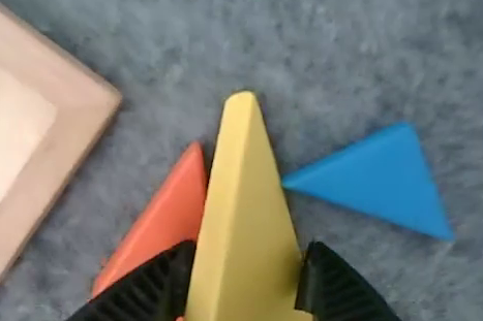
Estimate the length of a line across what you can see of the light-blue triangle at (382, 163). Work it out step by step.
True size ≈ 2.4 cm
Edges: (366, 213), (395, 124)
Size in pixels = √((395 − 366)² + (213 − 124)²) = 94 px
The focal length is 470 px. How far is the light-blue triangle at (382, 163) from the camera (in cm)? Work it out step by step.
Depth = focal length × true size / size in pixels = 470 × 2.4 / 94 = 12.0 cm
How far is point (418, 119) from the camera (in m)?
0.124
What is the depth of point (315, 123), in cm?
12.3
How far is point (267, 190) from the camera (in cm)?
11.5
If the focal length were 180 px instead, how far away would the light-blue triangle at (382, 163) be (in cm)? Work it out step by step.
Depth = focal length × true size / size in pixels = 180 × 2.4 / 94 = 4.6 cm
